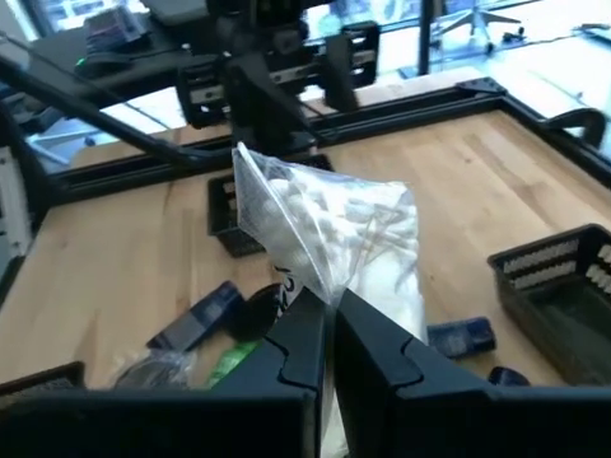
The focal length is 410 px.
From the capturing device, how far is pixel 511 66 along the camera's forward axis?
2.69 m

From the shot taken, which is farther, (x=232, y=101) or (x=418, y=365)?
(x=232, y=101)

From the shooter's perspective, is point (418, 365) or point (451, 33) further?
point (451, 33)

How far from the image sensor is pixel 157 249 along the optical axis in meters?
0.51

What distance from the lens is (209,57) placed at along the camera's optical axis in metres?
0.33

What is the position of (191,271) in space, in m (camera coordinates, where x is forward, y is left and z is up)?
(0.471, 0.132, -0.049)

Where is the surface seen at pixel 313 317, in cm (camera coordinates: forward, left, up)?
(8.4, -0.2, -1.8)

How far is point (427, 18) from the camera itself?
7.686 ft

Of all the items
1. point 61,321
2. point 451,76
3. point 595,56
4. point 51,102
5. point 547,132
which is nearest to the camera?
point 61,321

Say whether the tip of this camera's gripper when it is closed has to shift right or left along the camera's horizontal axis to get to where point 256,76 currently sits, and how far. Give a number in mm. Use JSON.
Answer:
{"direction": "left", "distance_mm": 45}

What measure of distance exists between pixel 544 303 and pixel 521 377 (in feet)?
0.32

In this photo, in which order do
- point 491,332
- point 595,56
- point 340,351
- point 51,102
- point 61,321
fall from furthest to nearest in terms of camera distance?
point 595,56, point 51,102, point 61,321, point 491,332, point 340,351

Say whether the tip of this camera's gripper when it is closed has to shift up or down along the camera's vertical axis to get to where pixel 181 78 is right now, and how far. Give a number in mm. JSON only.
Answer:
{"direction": "up", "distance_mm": 140}

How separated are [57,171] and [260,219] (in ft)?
2.11

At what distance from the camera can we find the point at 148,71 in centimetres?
85.6

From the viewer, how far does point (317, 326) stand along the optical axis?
7.9 centimetres

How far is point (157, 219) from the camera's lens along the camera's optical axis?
55.8 centimetres

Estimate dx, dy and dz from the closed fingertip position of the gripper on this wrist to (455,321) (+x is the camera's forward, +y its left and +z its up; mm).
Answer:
(242, -119, -59)

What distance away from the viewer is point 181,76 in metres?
0.33

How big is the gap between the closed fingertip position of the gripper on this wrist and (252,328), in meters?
0.28

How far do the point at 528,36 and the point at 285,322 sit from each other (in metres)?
3.60

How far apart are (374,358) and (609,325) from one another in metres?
0.39

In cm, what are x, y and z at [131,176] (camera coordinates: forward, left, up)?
(62.0, 26.7, 8.1)

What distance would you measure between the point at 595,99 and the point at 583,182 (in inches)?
87.06

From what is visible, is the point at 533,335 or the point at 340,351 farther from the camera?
the point at 533,335

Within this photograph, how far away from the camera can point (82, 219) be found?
22.89 inches

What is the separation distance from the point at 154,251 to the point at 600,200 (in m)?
0.53
